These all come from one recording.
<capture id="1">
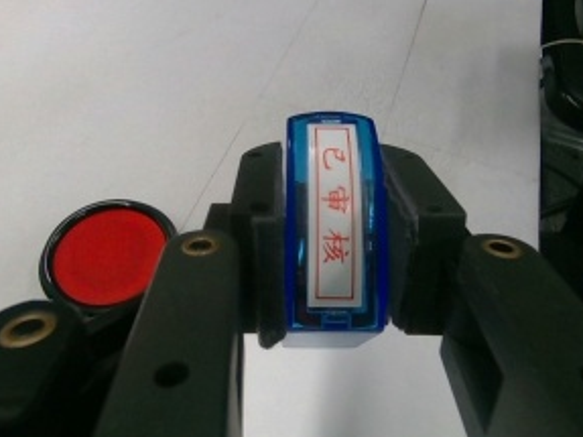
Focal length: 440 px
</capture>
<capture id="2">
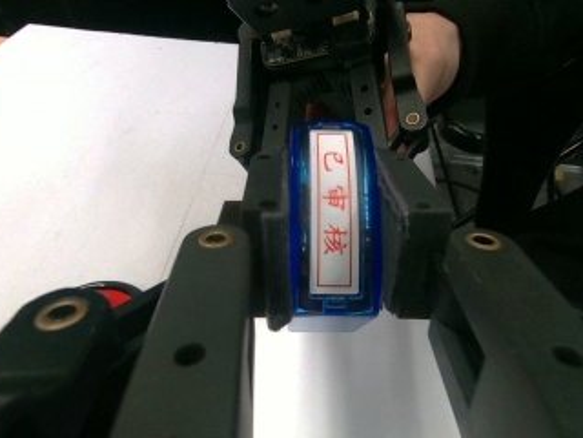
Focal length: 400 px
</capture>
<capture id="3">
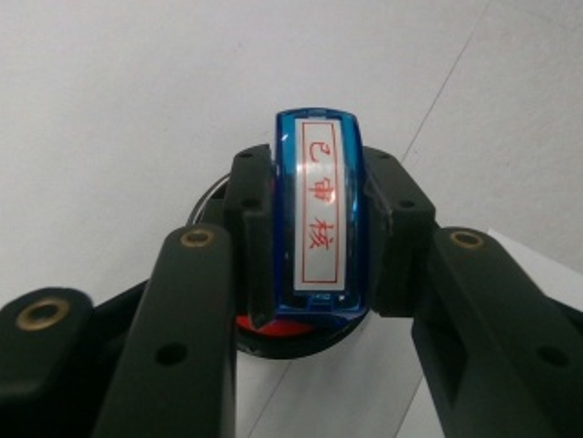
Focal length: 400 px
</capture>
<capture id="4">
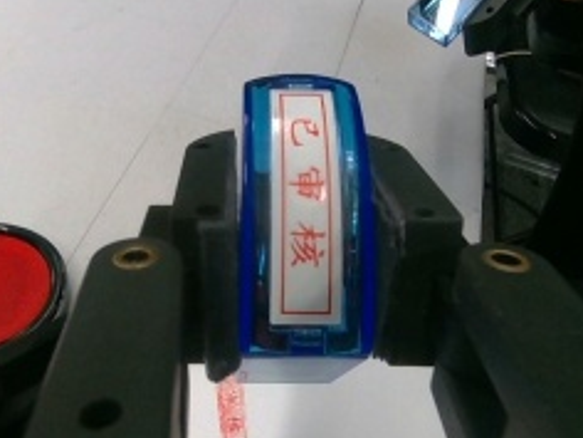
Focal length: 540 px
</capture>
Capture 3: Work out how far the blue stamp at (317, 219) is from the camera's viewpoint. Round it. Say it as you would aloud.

Four inches

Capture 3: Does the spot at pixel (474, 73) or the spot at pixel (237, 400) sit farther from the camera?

The spot at pixel (474, 73)

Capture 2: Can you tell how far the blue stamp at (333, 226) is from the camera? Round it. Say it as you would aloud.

Four inches

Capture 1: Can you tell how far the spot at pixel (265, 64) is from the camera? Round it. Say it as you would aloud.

Thirteen inches

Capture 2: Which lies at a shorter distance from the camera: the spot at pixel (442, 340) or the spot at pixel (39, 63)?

The spot at pixel (442, 340)

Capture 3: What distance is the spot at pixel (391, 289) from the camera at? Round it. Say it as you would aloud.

Four inches

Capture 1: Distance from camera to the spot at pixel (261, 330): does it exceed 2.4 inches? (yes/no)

Yes

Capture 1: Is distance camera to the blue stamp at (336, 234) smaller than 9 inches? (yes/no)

Yes

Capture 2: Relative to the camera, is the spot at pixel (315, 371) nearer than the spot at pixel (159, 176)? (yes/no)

Yes

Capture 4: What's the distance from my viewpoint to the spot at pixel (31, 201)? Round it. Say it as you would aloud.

Ten inches

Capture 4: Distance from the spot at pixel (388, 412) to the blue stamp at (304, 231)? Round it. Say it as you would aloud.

Seven inches

